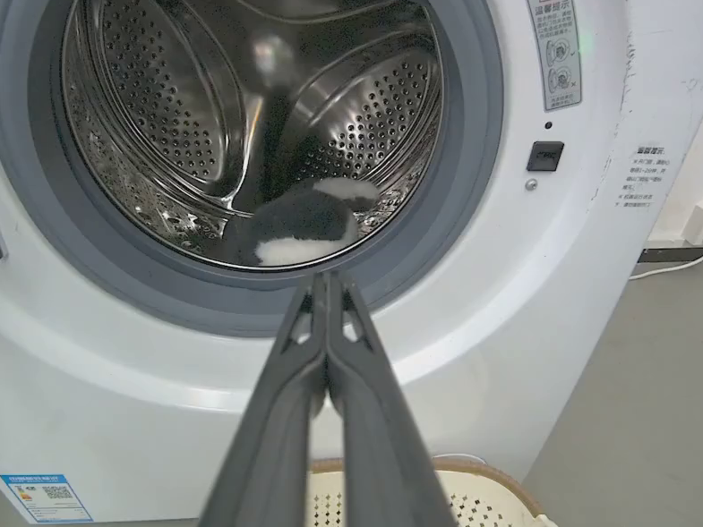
### Please determine how far apart point [665, 76] and point [593, 74] are. Answer in cm. No need to be exact. Leave out the unit.
4

### Of point [192, 141] and point [665, 76], which is a longer way from the camera?
point [192, 141]

### Guess how far point [577, 91] is from the lens. Answer in cm. No need to be exact. Leave out the unit.
29

### For this image, determine the depth of point [593, 74]. Answer in cm. No need to be exact. Leave out the unit.
28

